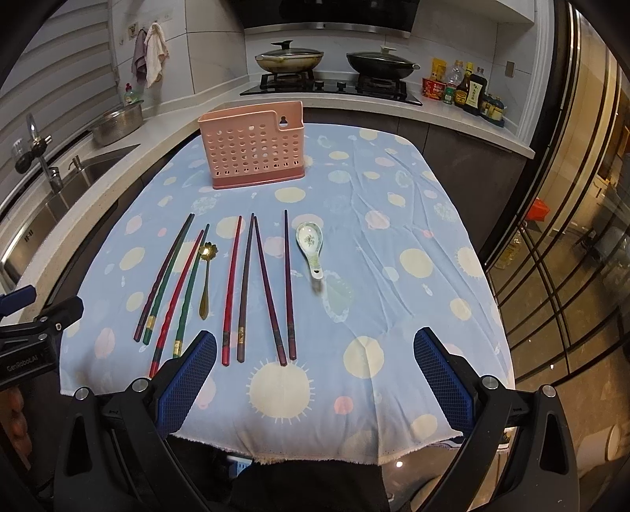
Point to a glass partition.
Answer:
[571, 236]

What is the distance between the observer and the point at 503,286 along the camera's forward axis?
1.032 meters

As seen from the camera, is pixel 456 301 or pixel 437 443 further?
pixel 456 301

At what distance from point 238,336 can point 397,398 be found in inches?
7.16

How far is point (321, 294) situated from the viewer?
292 millimetres

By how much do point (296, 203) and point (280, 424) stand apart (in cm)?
32.9

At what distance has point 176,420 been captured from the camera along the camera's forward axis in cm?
6.4

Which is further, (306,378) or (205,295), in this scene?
(205,295)

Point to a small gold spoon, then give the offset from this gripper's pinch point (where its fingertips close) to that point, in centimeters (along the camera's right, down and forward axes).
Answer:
(204, 306), offset (-13.7, 1.4, 14.5)

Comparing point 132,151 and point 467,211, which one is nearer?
point 132,151

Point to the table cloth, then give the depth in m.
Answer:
(414, 221), 0.383 m

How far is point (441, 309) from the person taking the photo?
0.278 metres

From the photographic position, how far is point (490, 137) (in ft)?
2.230

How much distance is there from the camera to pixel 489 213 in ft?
3.173

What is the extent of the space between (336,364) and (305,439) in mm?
85

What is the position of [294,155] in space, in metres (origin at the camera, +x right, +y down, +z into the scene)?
(-0.040, -0.203, 0.422)

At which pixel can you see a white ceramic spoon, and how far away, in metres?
[311, 246], 0.339 metres

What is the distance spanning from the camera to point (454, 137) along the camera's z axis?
742mm

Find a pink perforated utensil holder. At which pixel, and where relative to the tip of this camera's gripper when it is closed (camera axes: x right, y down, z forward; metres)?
[253, 150], offset (-0.113, -0.239, 0.261)

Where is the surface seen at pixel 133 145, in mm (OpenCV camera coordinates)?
(-567, -370, 531)

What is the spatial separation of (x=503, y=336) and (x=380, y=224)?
0.254 meters

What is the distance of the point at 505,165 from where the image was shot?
75.4cm
